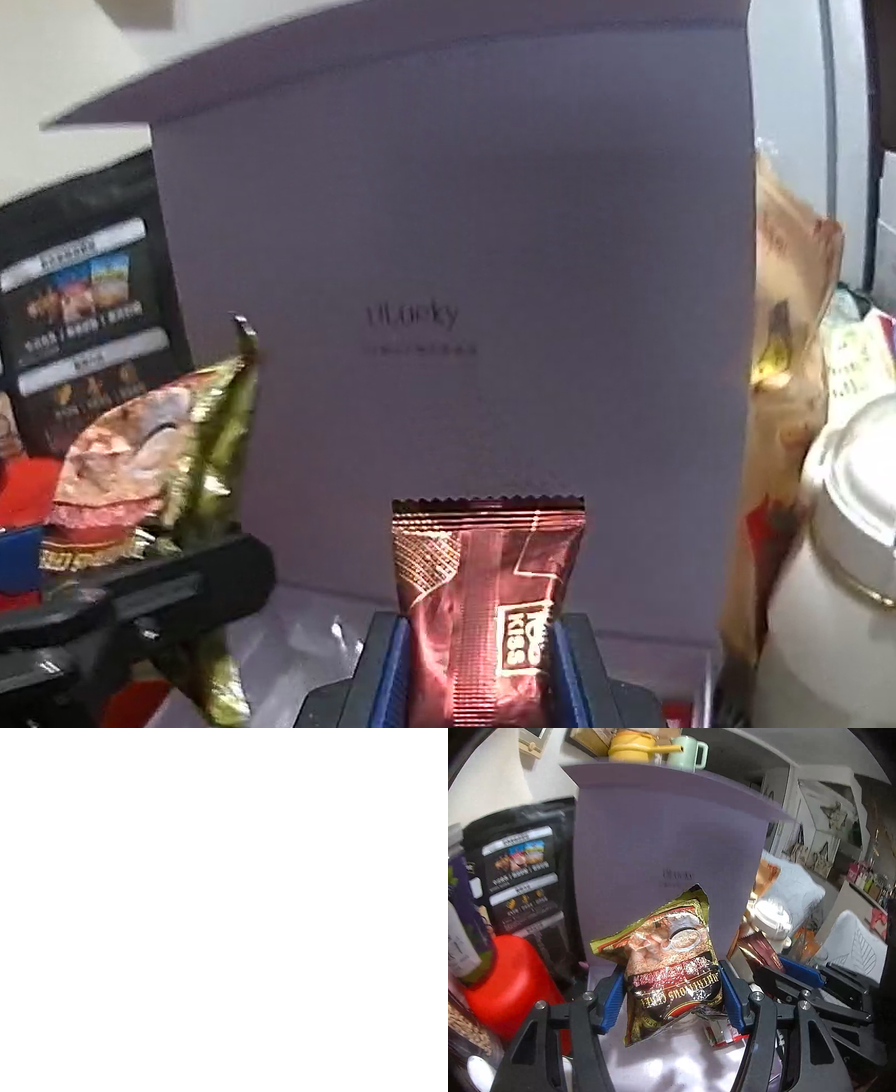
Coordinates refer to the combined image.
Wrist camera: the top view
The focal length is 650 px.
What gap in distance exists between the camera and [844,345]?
17.55 inches

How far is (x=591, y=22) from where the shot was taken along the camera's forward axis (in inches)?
6.44

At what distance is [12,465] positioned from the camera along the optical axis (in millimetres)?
259

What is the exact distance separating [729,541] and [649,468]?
0.133ft

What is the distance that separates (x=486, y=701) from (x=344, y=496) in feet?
0.556

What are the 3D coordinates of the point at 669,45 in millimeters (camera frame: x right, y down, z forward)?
(60, -92, 160)

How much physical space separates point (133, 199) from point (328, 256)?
0.129 meters

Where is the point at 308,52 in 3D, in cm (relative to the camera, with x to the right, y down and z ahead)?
(-4.5, -10.1, 18.9)

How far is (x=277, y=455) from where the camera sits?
10.67 inches

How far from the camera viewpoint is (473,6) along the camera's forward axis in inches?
6.24

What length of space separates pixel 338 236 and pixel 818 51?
74.3 centimetres

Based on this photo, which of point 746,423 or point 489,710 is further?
point 746,423

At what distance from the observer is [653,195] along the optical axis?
0.585 feet

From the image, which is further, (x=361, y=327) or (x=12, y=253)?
(x=12, y=253)

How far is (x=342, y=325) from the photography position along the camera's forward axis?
23.5 centimetres

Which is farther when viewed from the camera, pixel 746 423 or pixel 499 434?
pixel 499 434

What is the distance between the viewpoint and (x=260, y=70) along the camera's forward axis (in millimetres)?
199
